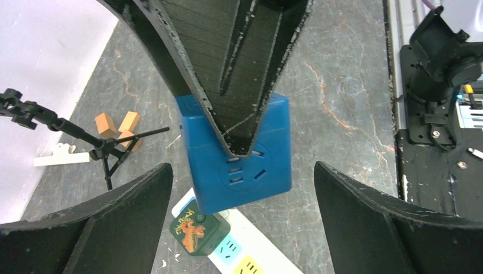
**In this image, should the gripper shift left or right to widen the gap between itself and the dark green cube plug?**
right

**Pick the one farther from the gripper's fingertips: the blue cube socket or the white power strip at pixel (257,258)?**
the white power strip

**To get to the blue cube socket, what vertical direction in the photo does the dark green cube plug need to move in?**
up

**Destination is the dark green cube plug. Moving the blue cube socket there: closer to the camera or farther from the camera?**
farther

